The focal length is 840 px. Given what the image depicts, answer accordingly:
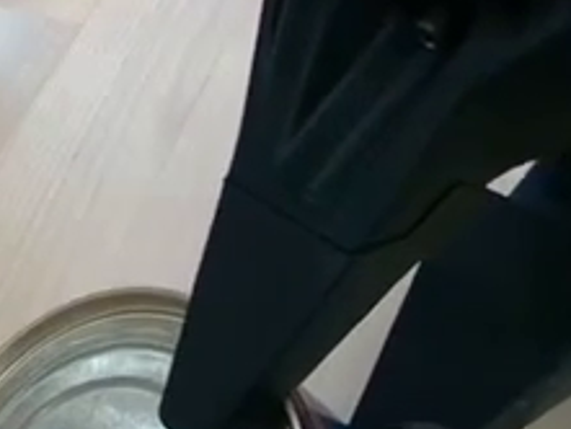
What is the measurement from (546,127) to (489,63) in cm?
1.2

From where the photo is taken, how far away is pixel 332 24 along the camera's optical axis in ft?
0.402

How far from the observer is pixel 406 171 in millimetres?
111

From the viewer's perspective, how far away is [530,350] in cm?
15.5

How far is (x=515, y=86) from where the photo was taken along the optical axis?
0.106 meters

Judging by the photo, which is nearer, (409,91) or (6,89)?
(409,91)

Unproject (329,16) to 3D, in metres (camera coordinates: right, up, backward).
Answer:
(0.006, 0.027, -0.123)

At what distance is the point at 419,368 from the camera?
6.31 inches

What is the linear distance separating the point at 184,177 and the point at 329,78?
0.122 metres

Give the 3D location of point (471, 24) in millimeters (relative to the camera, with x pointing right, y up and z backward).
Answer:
(23, 23, -109)

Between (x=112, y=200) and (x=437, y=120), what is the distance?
140 millimetres

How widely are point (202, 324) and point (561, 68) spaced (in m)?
0.059

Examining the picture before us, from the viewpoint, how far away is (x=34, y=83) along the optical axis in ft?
0.852

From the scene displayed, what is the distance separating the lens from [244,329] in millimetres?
118

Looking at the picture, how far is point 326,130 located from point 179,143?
5.27 inches

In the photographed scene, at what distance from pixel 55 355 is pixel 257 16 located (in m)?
0.172

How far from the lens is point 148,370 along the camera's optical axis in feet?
0.431

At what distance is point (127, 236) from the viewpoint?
0.737ft

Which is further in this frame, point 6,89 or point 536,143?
point 6,89

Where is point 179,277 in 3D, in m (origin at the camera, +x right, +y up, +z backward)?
(-0.028, -0.017, -0.217)
